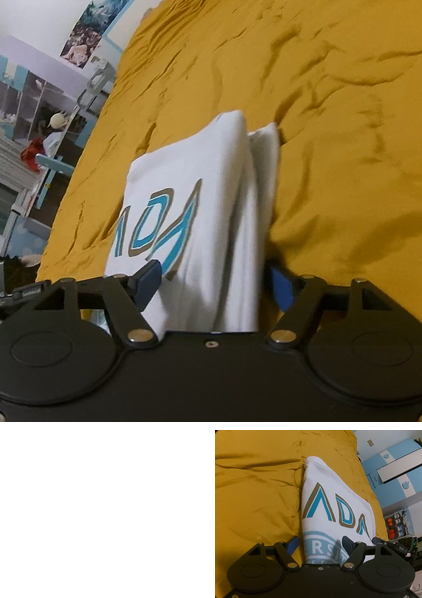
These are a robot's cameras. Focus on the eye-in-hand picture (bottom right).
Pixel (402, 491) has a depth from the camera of one thousand one hundred fifty-nine millimetres.
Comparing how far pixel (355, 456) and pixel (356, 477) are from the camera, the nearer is pixel (356, 477).
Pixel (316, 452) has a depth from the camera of two hundred fifty-six millimetres.
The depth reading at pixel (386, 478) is one thousand three hundred eighty-six millimetres.
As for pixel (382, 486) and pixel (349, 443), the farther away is pixel (382, 486).
